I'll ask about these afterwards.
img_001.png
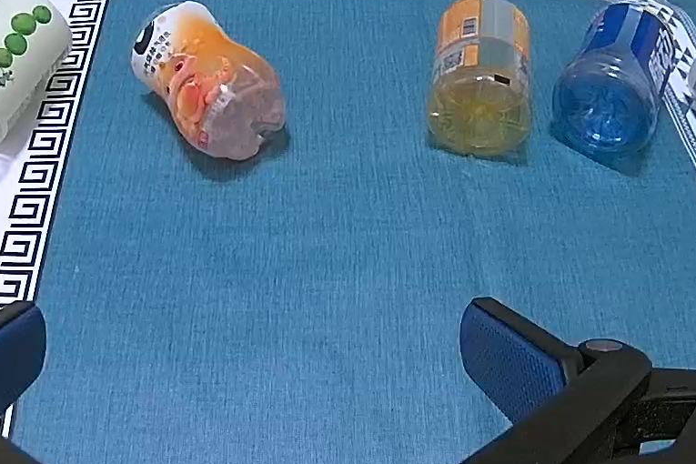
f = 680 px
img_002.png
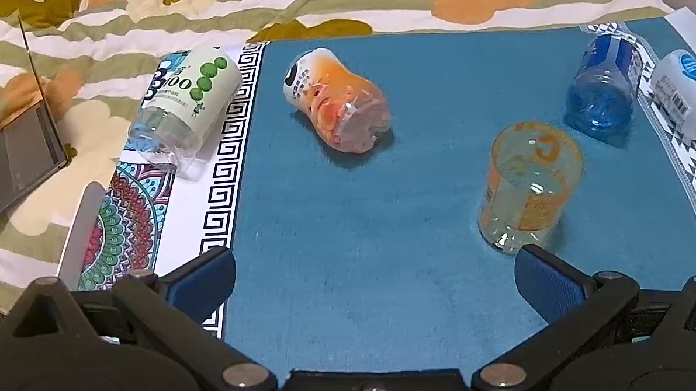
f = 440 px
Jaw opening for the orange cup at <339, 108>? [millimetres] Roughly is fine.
54 mm

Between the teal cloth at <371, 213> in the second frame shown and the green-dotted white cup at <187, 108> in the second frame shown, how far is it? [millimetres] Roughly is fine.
172 mm

